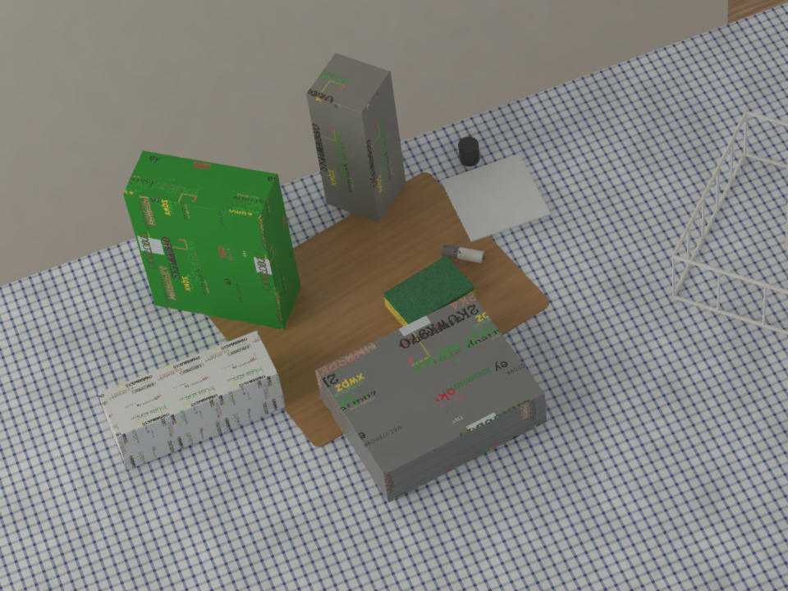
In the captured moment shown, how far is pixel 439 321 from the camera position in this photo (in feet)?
9.003

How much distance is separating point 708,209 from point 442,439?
473mm

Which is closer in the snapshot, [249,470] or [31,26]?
[249,470]

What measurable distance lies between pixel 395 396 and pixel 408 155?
0.402 meters

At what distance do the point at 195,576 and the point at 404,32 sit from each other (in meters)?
1.012

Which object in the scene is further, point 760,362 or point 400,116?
point 400,116

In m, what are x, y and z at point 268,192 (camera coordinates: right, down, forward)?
(-0.139, -0.114, 2.681)

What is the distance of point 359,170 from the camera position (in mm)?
2844

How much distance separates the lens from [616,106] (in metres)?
2.990

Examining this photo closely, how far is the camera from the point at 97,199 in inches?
133.27

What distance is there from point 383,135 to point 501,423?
38.7 cm

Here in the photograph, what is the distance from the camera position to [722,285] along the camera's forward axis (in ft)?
9.226

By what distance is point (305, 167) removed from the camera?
3.501 m

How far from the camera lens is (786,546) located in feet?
8.522

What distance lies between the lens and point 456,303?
2.757 m

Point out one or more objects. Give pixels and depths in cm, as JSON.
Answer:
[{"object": "box", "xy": [192, 400], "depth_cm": 269.8}]

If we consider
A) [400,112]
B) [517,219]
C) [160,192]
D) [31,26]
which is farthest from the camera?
[400,112]

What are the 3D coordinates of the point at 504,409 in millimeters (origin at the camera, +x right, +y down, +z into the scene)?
(121, 125, 2664)
